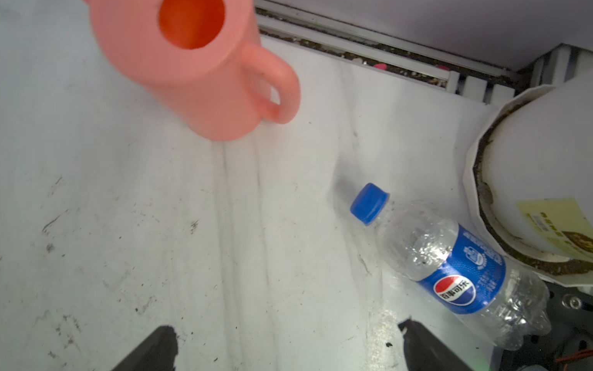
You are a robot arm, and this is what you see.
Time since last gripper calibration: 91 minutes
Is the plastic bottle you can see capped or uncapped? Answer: The bottle is capped.
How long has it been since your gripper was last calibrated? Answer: 91 minutes
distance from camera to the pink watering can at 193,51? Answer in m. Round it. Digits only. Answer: 0.15
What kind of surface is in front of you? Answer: It is a white surface with scuffs and dark marks on it.
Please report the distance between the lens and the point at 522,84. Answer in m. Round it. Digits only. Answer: 0.31
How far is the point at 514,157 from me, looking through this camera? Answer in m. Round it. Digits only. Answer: 0.21
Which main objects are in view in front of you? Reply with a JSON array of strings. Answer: ["pink container with a handle", "plastic Pepsi bottle", "white rounded object with a yellowish label"]
